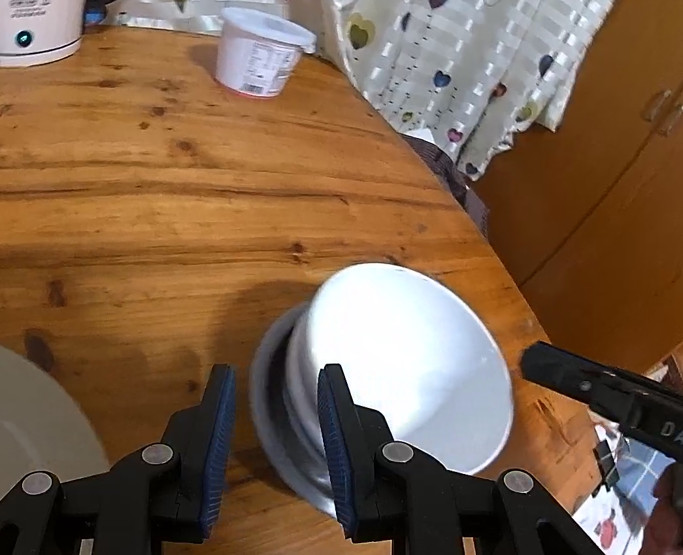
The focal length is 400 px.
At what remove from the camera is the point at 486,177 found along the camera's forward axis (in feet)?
3.584

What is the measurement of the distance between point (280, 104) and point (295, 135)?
0.076m

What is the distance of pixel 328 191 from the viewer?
37.2 centimetres

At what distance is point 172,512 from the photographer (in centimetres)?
6.3

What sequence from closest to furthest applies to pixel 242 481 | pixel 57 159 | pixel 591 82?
1. pixel 242 481
2. pixel 57 159
3. pixel 591 82

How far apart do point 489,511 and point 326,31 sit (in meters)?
0.704

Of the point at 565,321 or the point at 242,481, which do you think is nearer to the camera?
the point at 242,481

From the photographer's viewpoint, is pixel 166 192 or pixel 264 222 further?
pixel 264 222

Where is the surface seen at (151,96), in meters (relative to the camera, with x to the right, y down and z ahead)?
(-0.192, -0.192, 0.355)

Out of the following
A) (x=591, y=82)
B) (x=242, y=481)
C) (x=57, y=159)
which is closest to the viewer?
(x=242, y=481)

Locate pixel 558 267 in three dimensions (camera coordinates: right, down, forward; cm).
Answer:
(58.5, -2.4, 96.4)

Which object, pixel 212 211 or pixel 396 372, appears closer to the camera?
pixel 396 372

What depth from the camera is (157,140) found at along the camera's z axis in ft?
1.020

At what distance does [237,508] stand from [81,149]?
0.288 m

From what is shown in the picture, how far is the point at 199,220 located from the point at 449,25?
0.830 meters

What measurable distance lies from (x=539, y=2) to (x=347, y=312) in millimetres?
961

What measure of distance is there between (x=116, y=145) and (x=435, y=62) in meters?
0.828

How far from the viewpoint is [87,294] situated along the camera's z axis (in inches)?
7.77

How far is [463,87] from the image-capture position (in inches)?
35.65

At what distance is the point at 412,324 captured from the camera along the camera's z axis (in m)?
0.200

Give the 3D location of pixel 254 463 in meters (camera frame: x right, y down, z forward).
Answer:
(-0.042, 0.095, 0.187)

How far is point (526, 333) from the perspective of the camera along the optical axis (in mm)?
378
